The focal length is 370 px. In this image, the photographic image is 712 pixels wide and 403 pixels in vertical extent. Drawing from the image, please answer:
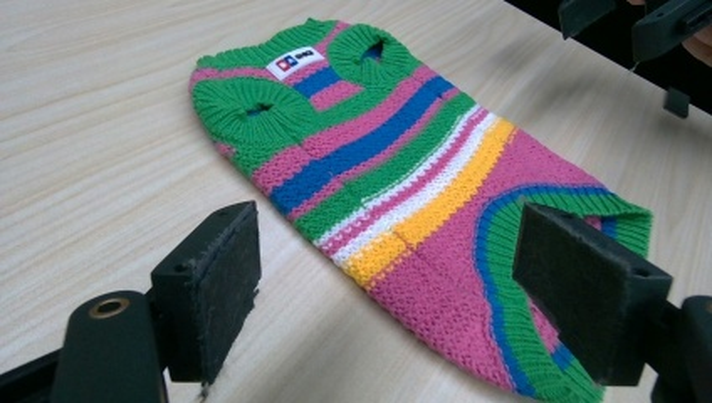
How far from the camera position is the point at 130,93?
200 mm

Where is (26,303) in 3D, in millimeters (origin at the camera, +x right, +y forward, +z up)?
(-120, 131, -37)

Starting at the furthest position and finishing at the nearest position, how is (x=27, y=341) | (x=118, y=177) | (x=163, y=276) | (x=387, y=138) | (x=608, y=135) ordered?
(x=608, y=135) → (x=387, y=138) → (x=118, y=177) → (x=27, y=341) → (x=163, y=276)

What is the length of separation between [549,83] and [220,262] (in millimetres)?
326

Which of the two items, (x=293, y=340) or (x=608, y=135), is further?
(x=608, y=135)

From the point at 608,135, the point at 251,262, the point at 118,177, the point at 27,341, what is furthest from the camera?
the point at 608,135

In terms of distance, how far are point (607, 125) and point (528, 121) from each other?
0.077m

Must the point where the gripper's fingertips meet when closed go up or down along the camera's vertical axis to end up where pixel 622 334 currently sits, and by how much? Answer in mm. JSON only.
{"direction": "down", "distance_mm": 17}

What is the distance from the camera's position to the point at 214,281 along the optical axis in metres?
0.070

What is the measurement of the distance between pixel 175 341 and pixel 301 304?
8.9cm

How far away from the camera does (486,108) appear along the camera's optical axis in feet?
0.877

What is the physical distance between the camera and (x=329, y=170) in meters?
0.187

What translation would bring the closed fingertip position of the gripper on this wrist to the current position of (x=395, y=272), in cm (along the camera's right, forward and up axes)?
(0.8, 4.8, -2.4)

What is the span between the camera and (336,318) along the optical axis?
0.502 ft

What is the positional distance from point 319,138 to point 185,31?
5.28 inches

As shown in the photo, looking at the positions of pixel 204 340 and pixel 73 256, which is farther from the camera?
pixel 73 256

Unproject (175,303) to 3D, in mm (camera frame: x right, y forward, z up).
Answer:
(-32, 65, -18)

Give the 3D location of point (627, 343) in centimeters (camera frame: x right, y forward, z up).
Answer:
(5.0, 6.7, -2.6)

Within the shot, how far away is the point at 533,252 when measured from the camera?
0.292ft

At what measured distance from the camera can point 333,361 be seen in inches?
5.62

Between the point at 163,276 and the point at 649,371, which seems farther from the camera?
the point at 649,371

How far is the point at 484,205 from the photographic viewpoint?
19.9 cm

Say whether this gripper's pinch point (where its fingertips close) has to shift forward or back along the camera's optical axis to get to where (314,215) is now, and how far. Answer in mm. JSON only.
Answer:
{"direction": "forward", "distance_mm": 58}

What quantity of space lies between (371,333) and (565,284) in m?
0.091

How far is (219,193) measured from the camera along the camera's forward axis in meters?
0.175

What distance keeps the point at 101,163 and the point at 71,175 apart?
13 mm

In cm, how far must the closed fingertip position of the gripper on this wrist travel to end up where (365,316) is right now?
6.0
